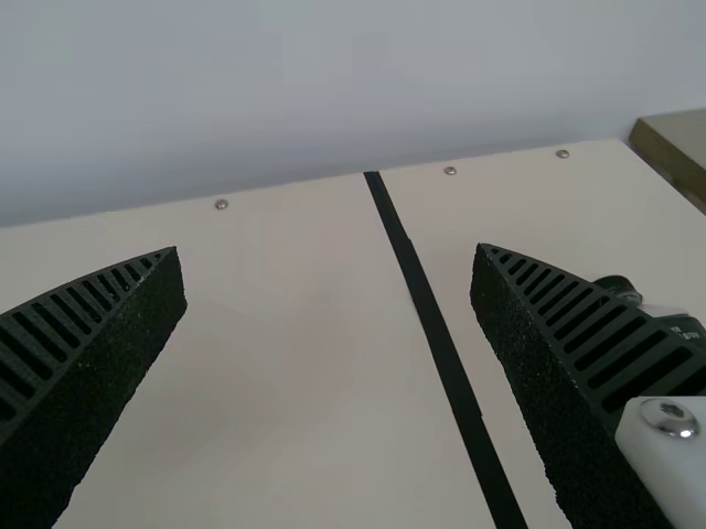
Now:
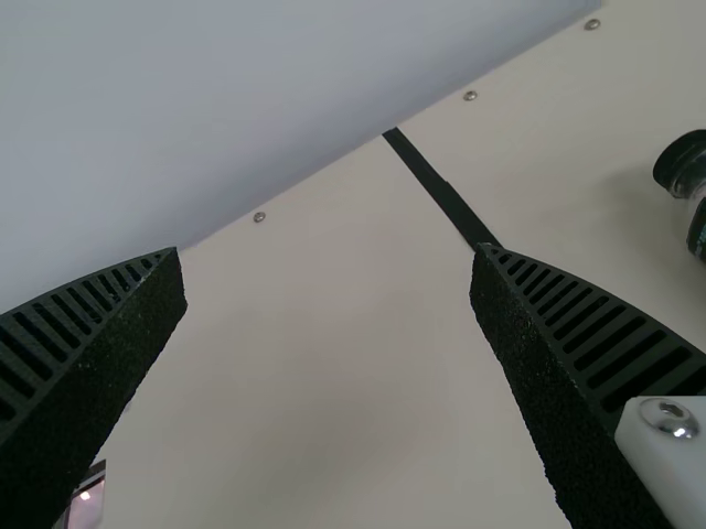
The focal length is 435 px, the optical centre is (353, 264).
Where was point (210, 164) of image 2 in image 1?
[190, 135]
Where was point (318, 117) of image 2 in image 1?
[310, 133]
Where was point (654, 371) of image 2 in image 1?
on the gripper
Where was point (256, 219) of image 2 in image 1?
[217, 206]
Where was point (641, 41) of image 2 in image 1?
[594, 183]
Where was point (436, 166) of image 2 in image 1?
[403, 221]
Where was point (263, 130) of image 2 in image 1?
[255, 125]
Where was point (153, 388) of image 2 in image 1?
hidden
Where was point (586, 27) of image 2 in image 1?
[557, 153]
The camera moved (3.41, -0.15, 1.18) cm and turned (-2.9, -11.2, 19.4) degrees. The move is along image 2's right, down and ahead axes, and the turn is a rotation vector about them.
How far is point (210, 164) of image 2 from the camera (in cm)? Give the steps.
In image 1: (190, 135)
Lens distortion: small
With the camera's turn undone = (190, 135) rotated by (2.9, 11.2, -19.4) degrees = (244, 165)
Shift in x = 244 − 210 = 34 px
Pixels from centre = 244 − 353 = -109 px
Depth = (focal length × move right − pixels from centre × move ahead) / shift = (435 × 3.41 − (-109) × 1.18) / 34 = (1483.35 − (-128.62)) / 34 = 1611.97 / 34 = 47.4 cm
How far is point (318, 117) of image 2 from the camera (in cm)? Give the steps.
In image 1: (310, 133)
Lens distortion: small
With the camera's turn undone = (310, 133) rotated by (2.9, 11.2, -19.4) degrees = (349, 118)
Shift in x = 349 − 318 = 31 px
Pixels from centre = 349 − 353 = -4 px
Depth = (focal length × move right − pixels from centre × move ahead) / shift = (435 × 3.41 − (-4) × 1.18) / 31 = (1483.35 − (-4.72)) / 31 = 1488.07 / 31 = 48.0 cm
